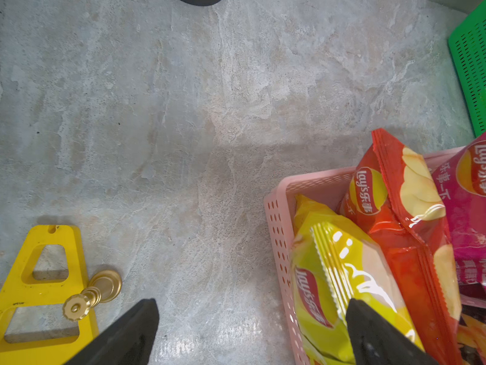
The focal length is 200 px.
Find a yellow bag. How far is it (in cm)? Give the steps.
Pixel: (341, 271)
Edges: (292, 287), (387, 265)
Span in pixels = sqrt((387 - 292)^2 + (287 - 265)^2) = 98 px
Physical span: about 6.7 cm
Distance = focal length * physical span / span in pixels = 200 * 6.7 / 98 = 13.7 cm
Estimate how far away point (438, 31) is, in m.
0.473
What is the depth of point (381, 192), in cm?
18.0
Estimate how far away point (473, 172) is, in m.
0.189
